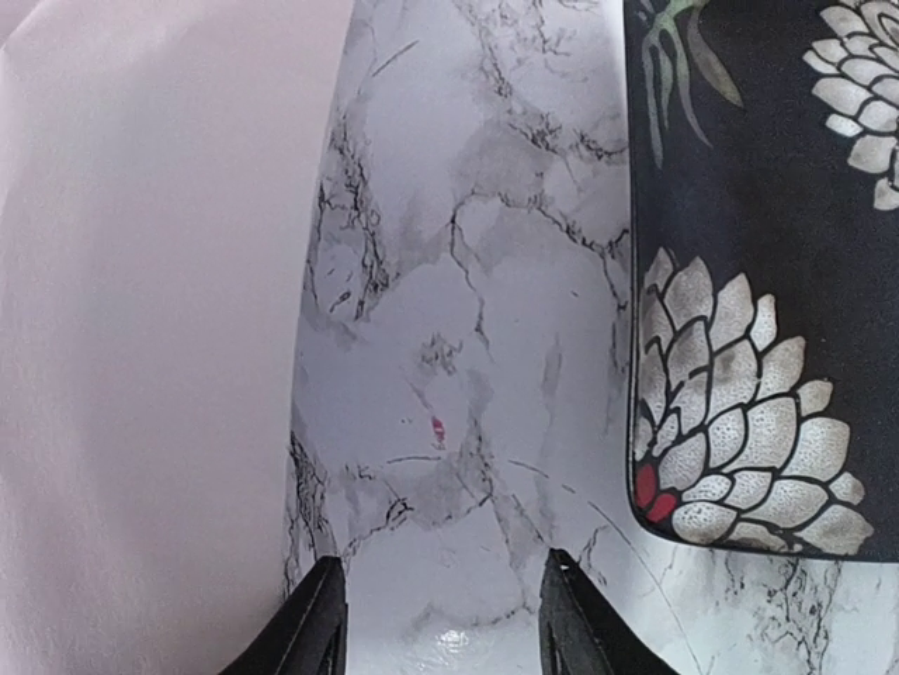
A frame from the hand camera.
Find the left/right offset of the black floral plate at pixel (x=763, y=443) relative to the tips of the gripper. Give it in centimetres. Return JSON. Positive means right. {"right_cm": 8.7}
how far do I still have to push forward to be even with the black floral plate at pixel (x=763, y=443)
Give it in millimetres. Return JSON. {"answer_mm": 23}
